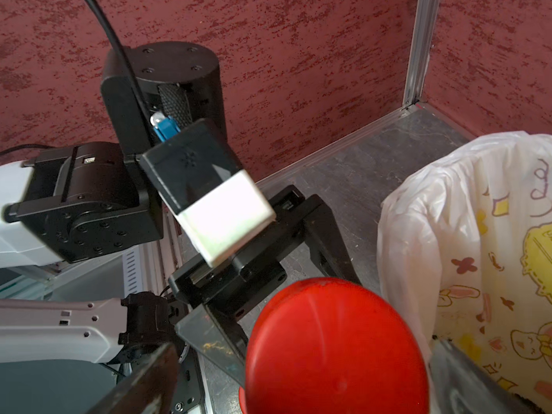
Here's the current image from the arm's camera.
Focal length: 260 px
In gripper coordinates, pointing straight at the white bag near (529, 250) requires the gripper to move down.
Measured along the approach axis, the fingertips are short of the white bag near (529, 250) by 0.161 meters.
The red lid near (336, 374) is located 0.013 meters from the end effector's fingertips.
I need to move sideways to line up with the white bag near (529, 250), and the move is 0.229 meters to the right.
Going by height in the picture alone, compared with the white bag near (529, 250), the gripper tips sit lower.
